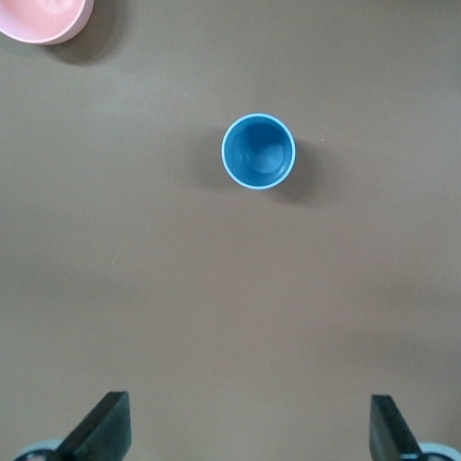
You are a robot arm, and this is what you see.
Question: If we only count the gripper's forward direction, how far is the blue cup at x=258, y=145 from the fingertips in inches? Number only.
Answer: 15.3

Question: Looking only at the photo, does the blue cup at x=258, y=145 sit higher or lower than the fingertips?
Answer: higher

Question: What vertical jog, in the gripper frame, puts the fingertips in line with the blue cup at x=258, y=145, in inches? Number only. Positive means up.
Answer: 6.3

